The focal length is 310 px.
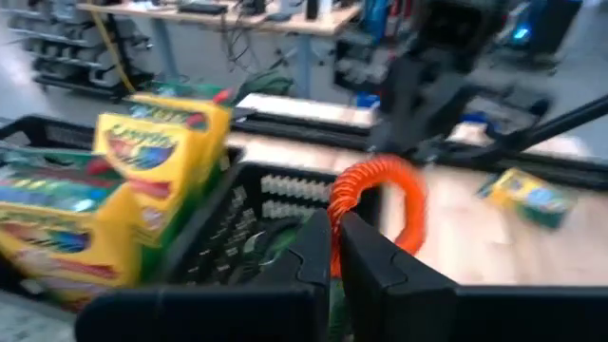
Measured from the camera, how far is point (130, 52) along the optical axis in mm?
2717

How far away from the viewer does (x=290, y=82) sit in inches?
107.72

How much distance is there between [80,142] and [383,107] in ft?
0.947

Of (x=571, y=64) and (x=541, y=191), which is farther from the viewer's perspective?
(x=571, y=64)

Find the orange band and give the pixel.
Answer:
(381,205)

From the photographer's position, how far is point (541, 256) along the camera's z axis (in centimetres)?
41.3

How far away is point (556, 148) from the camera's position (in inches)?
23.54

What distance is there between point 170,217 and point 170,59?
2713mm

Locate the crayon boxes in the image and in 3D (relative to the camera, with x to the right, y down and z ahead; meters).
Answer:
(142, 180), at (-0.110, 0.004, 0.206)

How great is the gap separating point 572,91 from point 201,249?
3.450 metres

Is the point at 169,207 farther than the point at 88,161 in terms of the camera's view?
Yes

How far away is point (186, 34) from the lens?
402.9 cm

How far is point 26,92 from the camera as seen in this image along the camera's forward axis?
2.771 m

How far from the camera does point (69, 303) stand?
0.189 metres

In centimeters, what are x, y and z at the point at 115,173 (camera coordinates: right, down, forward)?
(-9.4, 0.0, 15.0)

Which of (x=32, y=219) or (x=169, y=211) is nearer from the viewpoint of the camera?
(x=32, y=219)

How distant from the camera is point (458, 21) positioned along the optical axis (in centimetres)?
23.9

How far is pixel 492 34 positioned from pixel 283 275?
264mm

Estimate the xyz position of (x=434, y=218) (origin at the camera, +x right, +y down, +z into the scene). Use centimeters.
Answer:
(19.6, 6.7, 46.8)
